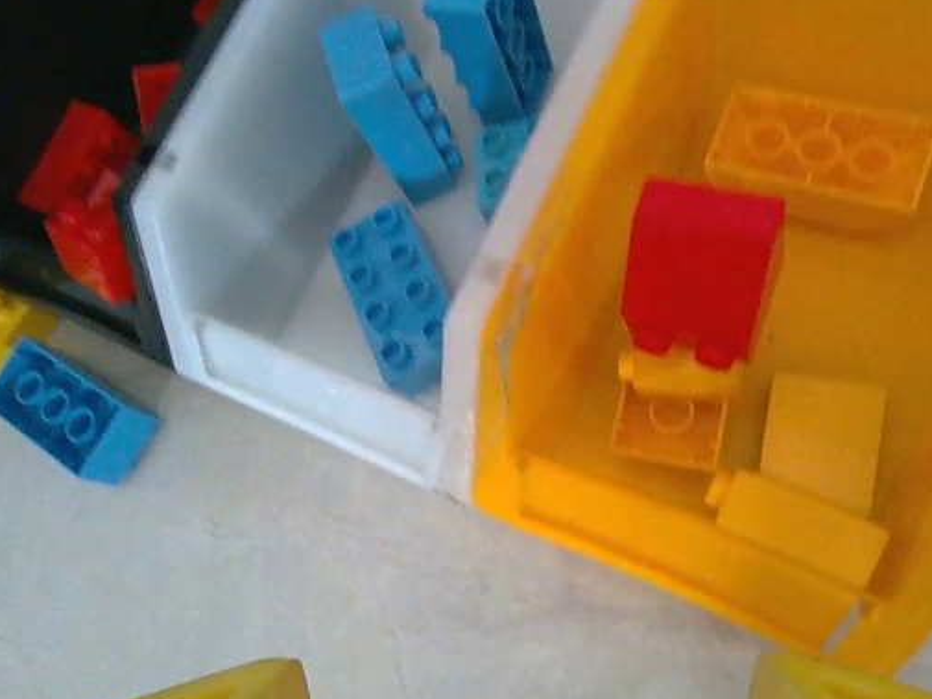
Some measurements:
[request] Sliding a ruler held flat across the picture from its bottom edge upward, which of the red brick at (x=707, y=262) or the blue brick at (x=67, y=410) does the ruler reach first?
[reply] the blue brick
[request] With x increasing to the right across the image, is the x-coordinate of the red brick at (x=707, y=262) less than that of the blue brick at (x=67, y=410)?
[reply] no
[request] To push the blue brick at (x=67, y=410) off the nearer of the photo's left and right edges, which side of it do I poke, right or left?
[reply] right
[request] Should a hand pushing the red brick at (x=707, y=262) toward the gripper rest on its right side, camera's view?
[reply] yes
